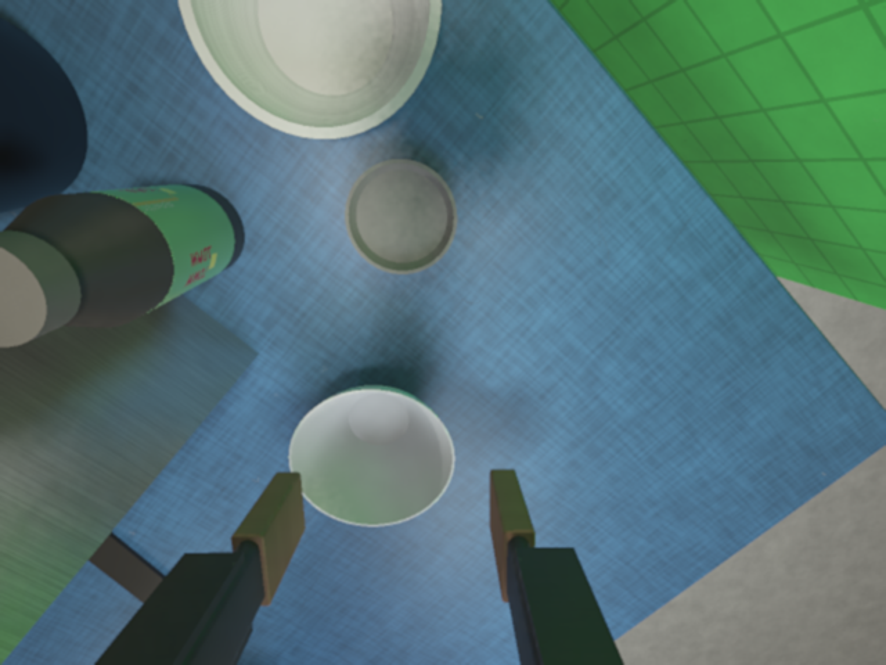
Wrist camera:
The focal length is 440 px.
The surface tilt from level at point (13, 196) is 85 deg.
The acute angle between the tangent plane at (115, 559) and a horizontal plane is 0 deg.
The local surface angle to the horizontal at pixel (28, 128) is 86 deg.
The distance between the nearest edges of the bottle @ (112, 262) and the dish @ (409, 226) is 55 mm.
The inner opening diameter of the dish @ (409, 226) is 54 mm.
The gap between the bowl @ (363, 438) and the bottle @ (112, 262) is 79 mm.
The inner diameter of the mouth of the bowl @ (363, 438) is 86 mm.
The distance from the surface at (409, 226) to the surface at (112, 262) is 134 mm.
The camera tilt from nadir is 21 deg.
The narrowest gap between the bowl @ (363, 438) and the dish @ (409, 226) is 61 mm.
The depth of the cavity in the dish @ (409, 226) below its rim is 7 mm.
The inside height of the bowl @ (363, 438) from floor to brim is 43 mm.
